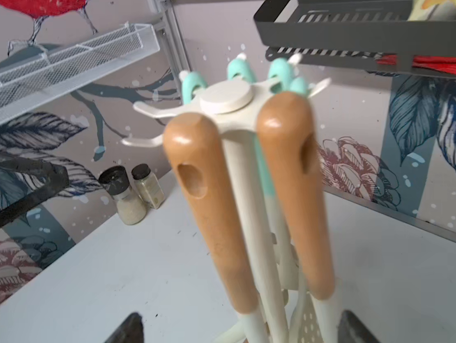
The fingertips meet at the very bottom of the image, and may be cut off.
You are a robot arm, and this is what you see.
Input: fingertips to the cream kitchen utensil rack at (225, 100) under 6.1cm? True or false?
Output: false
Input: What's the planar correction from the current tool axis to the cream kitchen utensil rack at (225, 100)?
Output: left by 0.7cm, up by 5.5cm
